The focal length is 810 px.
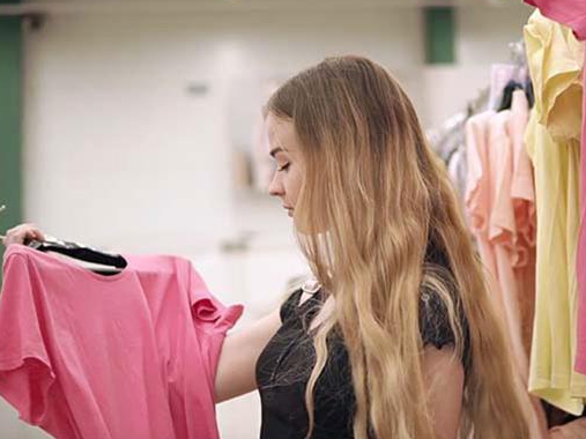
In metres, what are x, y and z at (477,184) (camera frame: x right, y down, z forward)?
(0.44, -0.08, 1.95)

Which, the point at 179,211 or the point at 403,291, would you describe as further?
the point at 179,211

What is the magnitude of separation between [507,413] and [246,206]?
11.8 ft

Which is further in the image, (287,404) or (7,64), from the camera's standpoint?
(7,64)

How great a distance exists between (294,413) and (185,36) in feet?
13.3

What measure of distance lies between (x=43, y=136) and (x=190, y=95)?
3.07 ft

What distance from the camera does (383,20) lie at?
16.5 feet

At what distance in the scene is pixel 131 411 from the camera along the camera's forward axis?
157cm

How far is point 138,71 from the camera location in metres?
4.96

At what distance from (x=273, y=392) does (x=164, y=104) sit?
382cm

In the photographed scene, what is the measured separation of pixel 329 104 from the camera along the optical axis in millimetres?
1349

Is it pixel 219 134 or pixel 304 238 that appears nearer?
pixel 304 238

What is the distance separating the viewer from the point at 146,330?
1638 millimetres

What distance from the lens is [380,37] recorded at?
16.5 ft

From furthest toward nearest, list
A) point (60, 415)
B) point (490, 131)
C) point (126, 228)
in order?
point (126, 228) → point (490, 131) → point (60, 415)

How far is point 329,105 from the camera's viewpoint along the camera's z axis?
53.1 inches

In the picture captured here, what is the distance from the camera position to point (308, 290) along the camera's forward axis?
152 centimetres

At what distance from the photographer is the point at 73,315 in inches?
61.9

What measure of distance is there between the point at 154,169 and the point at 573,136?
150 inches

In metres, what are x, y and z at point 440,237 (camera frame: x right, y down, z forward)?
(0.24, 0.03, 1.34)

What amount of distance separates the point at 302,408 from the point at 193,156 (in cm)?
377

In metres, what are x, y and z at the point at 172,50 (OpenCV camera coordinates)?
(-0.74, -1.04, 5.00)

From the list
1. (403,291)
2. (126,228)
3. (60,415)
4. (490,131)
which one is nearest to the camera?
(403,291)
